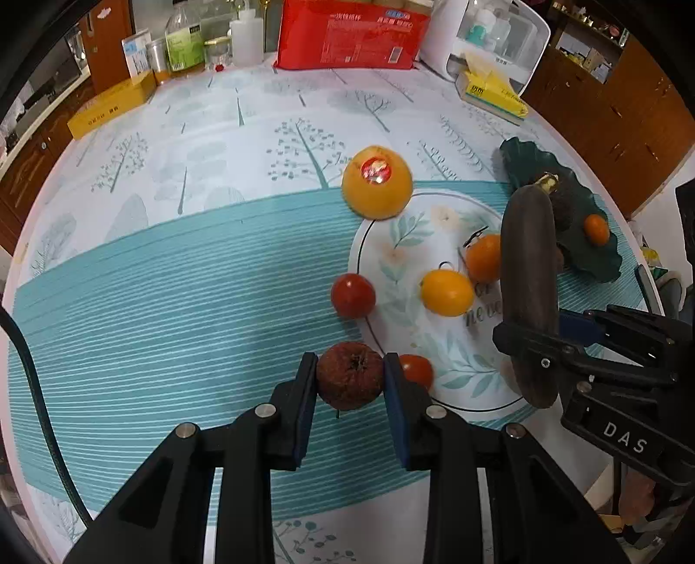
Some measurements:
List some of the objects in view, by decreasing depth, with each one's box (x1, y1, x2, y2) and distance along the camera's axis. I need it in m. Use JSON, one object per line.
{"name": "small orange fruit", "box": [465, 234, 501, 283], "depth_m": 0.174}
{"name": "yellow tomato", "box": [342, 146, 413, 220], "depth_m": 0.167}
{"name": "yellow tomato", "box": [421, 269, 474, 317], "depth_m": 0.159}
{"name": "red tomato", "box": [331, 273, 376, 319], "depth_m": 0.152}
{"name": "red tomato", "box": [399, 354, 434, 390], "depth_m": 0.140}

